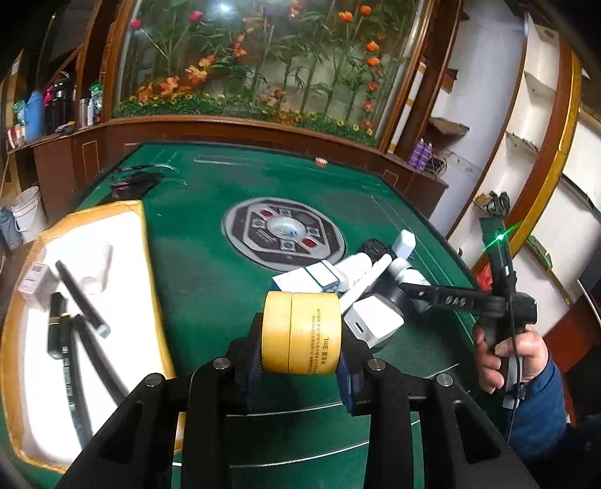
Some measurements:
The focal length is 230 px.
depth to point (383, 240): 41.9 centimeters
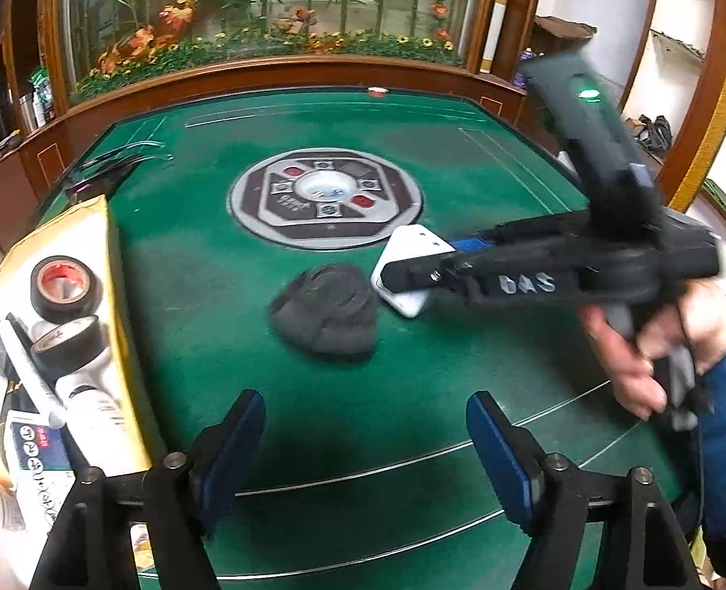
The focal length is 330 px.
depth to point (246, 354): 18.8 centimeters
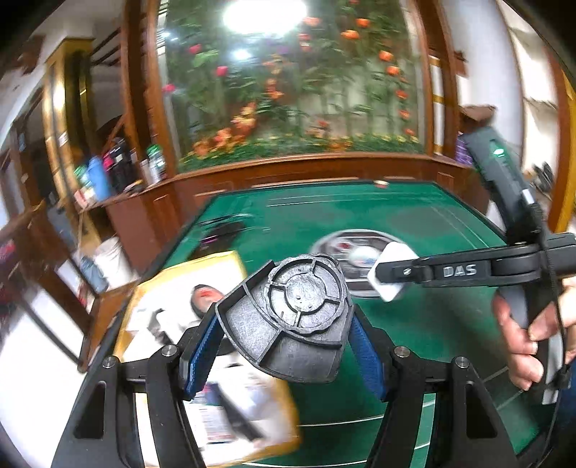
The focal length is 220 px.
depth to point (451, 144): 113.0 centimeters
